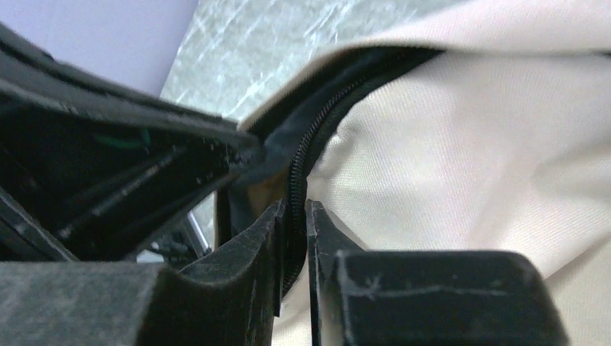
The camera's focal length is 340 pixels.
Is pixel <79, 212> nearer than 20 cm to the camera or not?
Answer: yes
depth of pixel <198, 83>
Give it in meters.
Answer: approx. 0.429 m
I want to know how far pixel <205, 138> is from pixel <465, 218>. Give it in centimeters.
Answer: approx. 10.6 cm
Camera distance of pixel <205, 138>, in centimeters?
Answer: approx. 12.9 cm
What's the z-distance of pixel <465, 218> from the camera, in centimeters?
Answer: approx. 13.2 cm
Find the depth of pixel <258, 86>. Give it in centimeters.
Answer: approx. 34.8 cm
